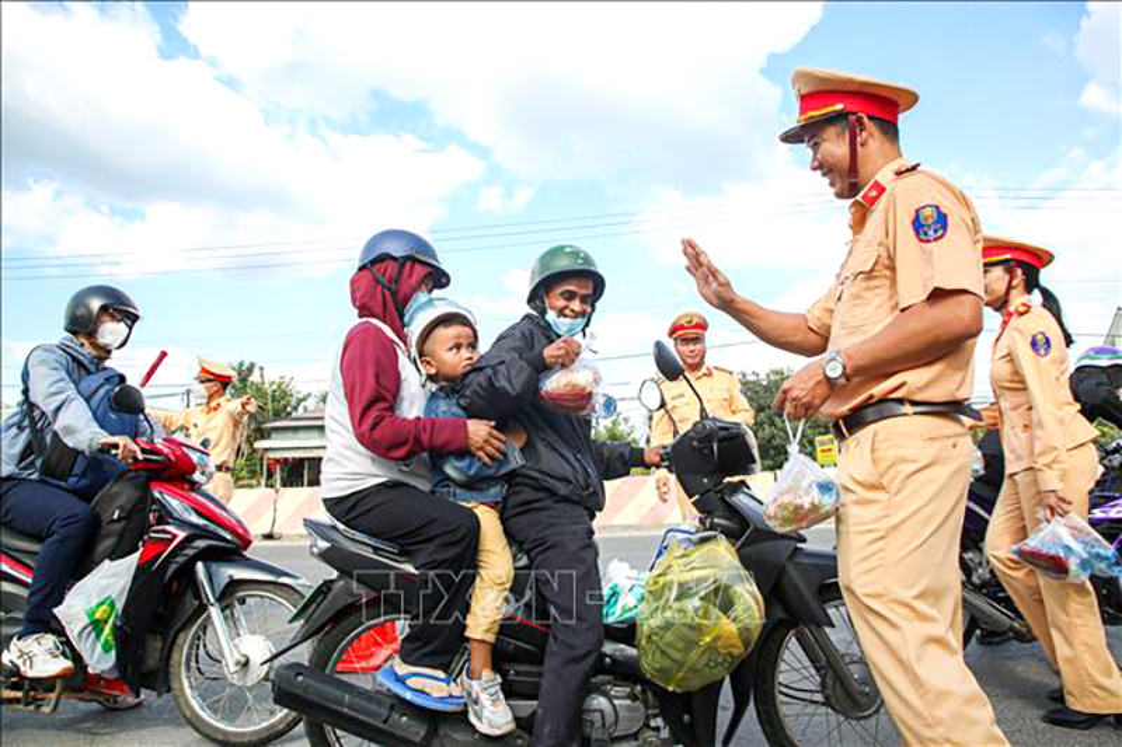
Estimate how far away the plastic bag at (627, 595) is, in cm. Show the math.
Endpoints: (624, 561), (613, 624)
Actual span ≈ 23.8 cm
Span in pixels = √((624 − 613)² + (624 − 561)²) = 64 px
Focal length ≈ 790 px
Distance from the camera = focal length × actual span / span in pixels = 790 × 23.8 / 64 = 293.8 cm
